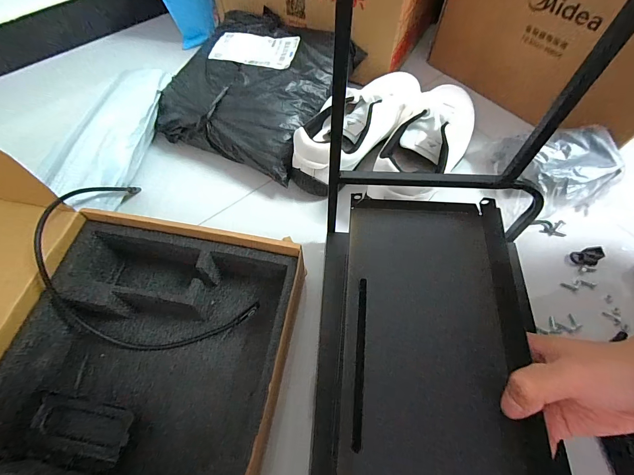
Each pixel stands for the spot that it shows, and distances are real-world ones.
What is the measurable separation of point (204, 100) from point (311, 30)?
0.232 meters

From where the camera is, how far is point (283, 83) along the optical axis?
0.453 m

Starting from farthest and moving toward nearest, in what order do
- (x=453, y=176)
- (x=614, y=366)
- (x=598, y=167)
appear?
(x=598, y=167) → (x=453, y=176) → (x=614, y=366)

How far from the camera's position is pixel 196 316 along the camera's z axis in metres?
0.368

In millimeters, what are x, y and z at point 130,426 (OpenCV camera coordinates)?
(-182, 184, 309)

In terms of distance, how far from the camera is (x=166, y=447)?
0.302 meters

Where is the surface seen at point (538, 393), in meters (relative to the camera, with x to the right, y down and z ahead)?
(0.138, 0.097, 0.198)

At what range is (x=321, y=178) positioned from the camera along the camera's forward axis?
0.416 meters

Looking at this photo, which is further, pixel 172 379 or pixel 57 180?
pixel 57 180

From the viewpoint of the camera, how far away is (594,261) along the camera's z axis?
40.5 cm

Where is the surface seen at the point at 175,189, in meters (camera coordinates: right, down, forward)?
(-0.213, -0.072, 0.477)

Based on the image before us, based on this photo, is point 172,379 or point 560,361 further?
point 172,379

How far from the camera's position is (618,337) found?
1.192 ft

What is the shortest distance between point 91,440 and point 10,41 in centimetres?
69.9

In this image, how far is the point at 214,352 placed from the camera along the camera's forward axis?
0.353 meters

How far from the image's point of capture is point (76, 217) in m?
0.355

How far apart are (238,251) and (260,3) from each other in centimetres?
45.3

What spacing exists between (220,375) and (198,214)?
235 mm

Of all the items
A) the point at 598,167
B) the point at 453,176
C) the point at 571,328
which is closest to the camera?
the point at 453,176

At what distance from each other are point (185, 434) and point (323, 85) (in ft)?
1.552

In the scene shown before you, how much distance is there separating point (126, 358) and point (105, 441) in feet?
0.257

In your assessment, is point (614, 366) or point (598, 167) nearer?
point (614, 366)

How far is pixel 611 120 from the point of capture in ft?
1.403
